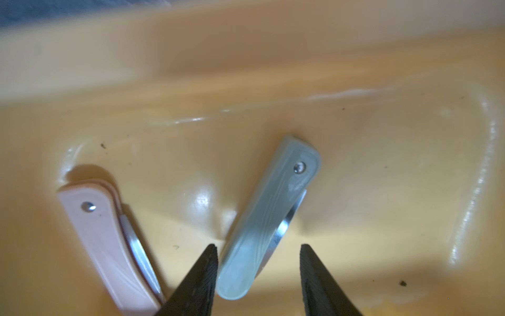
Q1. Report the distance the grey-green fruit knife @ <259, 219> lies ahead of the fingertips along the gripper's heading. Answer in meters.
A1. The grey-green fruit knife @ <259, 219> is 0.007 meters ahead.

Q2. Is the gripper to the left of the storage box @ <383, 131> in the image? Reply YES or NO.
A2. YES.

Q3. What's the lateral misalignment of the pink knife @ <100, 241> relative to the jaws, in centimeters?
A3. I'd say 8.5 centimeters left.

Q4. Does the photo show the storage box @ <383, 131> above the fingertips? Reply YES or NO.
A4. YES.

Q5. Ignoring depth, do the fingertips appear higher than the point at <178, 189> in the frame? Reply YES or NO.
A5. NO.

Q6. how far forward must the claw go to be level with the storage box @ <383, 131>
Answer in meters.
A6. 0.025 meters in the pointing direction.

